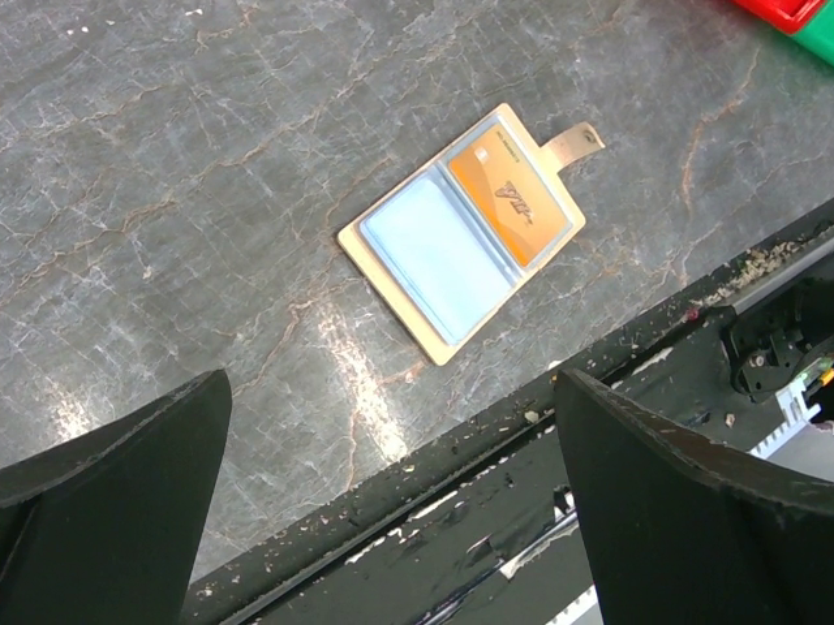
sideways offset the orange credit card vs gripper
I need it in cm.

6.4 centimetres right

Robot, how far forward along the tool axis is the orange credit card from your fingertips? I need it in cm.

22.9 centimetres

